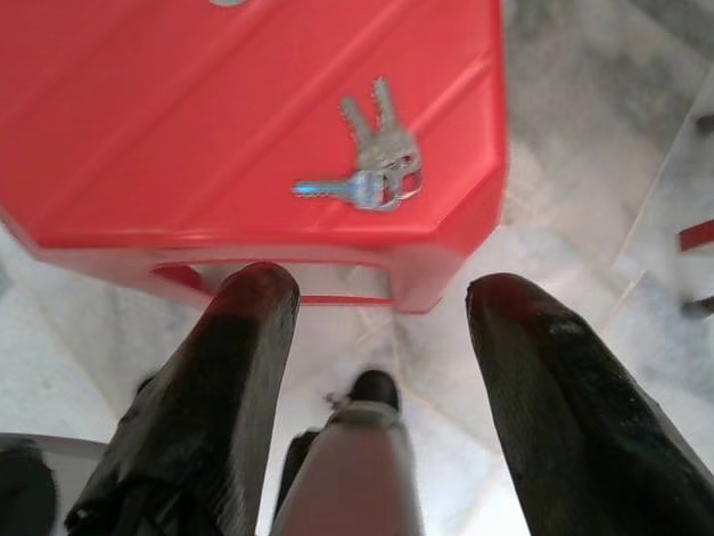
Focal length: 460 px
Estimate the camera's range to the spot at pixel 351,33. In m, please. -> 0.227 m
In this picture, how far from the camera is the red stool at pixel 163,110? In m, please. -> 0.227 m
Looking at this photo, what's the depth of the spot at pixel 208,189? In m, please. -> 0.224 m
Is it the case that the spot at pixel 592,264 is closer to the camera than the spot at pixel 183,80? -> No
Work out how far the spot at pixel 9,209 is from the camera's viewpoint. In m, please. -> 0.228 m
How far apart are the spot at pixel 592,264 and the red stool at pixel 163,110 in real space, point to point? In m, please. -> 0.630 m
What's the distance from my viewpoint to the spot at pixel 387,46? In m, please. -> 0.226 m
